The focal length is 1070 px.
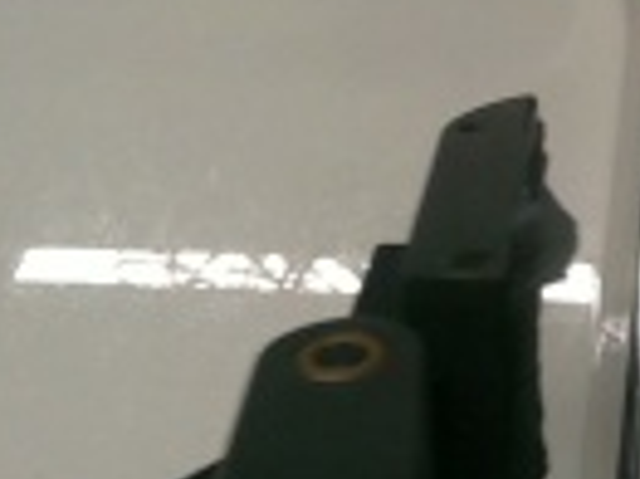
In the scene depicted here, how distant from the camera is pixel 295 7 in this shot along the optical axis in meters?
0.159

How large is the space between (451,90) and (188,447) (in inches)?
2.24

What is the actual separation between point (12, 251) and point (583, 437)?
0.280ft

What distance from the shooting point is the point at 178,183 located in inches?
6.19

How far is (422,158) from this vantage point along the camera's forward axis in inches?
5.65

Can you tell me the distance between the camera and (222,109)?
158mm

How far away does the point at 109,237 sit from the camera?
0.159 m

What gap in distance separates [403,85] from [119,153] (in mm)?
43

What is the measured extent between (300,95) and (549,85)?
36mm

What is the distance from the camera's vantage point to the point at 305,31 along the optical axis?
157 millimetres

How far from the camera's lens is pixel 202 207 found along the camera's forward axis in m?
0.154

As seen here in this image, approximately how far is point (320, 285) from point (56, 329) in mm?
38

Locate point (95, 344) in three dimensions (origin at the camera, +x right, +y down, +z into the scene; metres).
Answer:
(-0.029, 0.013, 0.154)

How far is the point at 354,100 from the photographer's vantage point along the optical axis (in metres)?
0.150

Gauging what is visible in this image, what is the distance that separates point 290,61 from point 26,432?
60 mm

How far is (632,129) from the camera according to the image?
130 millimetres

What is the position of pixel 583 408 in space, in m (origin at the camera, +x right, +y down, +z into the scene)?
(0.031, 0.020, 0.126)

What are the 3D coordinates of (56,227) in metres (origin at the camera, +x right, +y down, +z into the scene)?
(-0.036, -0.002, 0.163)
